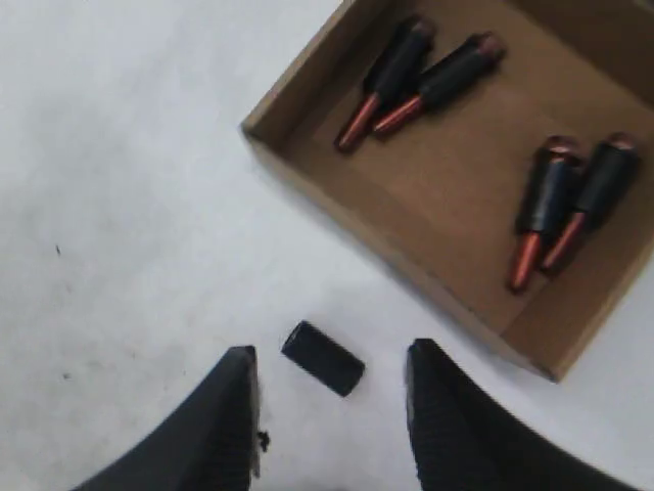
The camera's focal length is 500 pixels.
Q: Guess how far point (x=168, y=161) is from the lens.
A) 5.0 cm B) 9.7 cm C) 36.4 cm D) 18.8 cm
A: D) 18.8 cm
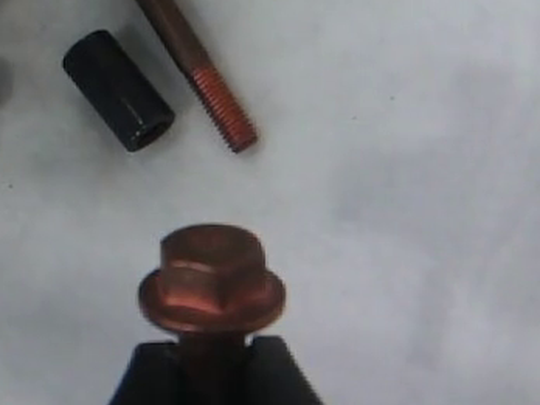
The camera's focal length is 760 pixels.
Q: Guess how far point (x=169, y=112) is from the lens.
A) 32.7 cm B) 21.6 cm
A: B) 21.6 cm
